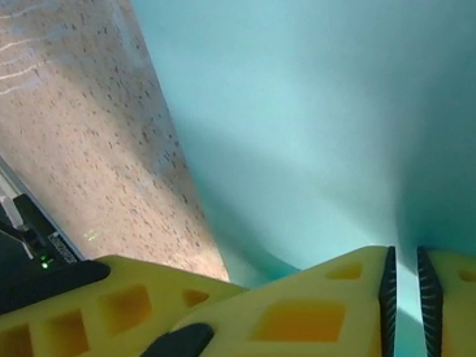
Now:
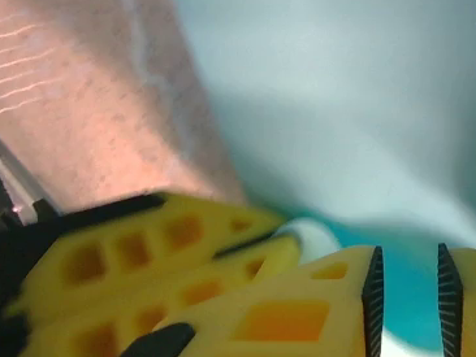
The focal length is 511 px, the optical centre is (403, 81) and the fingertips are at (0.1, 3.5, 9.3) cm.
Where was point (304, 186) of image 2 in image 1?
[272, 235]
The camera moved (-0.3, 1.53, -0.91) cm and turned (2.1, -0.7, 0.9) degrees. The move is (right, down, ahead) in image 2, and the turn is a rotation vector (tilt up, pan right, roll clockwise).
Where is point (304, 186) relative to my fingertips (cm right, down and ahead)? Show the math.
In image 1: (272, 235)
Lens distortion: small
Corrected for the turn = (272, 235) rotated by (-2.1, 0.7, -0.9) degrees = (280, 257)
Parallax in y = 257 - 186 = 71 px
Pixels from centre = 257 - 81 = 176 px
Depth = (focal length * move down - pixels from centre * move ahead) / parallax = (511 * 1.53 - 176 * (-0.91)) / 71 = (781.83 - (-160.16)) / 71 = 941.99 / 71 = 13.3 cm
Right of the camera = (x - centre x) * depth / focal length = (304 - 403) * 13.3 / 511 = -2.6 cm
Down from the camera = (y - centre y) * depth / focal length = (186 - 81) * 13.3 / 511 = 2.7 cm
Offset = (right, down, depth) - fingertips = (-2.6, 2.7, 13.3) - (0.1, 3.5, 9.3) = (-2.7, -0.8, 4.0) cm
Is that point where the fingertips would close? no
